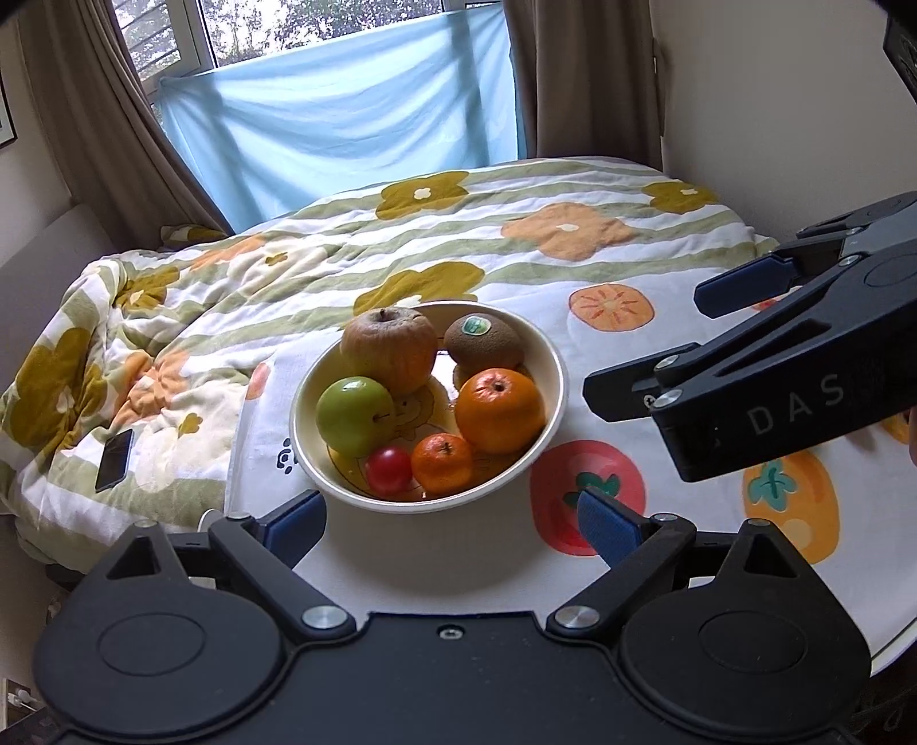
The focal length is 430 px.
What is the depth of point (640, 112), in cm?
118.4
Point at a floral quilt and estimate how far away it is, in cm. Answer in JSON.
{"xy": [157, 345], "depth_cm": 85.0}
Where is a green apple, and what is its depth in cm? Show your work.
Position in the image: (355, 412)
Edge pixels: (355, 376), (355, 457)
Size in the image = 457 - 376 = 81 px
True size ≈ 5.4 cm
Distance from the camera = focal length · true size / size in the image = 430 · 5.4 / 81 = 28.7 cm
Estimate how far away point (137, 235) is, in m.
1.28
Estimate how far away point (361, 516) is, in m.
0.27
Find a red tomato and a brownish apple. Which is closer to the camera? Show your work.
Red tomato: at (390, 477), depth ≈ 25.6 cm
Brownish apple: at (390, 345), depth ≈ 29.1 cm
Compare the depths: 25.6 < 29.1
Closer to the camera: red tomato
